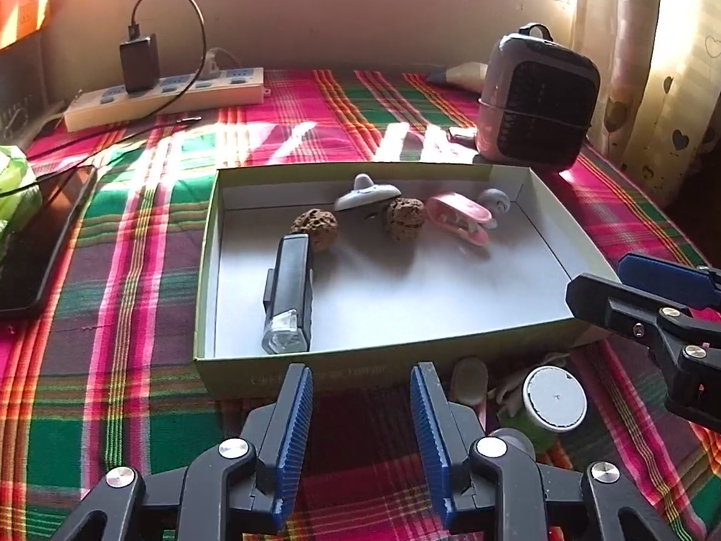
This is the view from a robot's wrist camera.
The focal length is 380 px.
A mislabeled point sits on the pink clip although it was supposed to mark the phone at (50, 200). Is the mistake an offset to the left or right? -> right
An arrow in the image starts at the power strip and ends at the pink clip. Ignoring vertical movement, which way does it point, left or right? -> right
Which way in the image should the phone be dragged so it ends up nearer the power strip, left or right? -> right
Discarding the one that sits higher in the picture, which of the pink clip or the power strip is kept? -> the pink clip
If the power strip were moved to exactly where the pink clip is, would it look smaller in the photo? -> no
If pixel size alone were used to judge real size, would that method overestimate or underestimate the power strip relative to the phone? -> underestimate
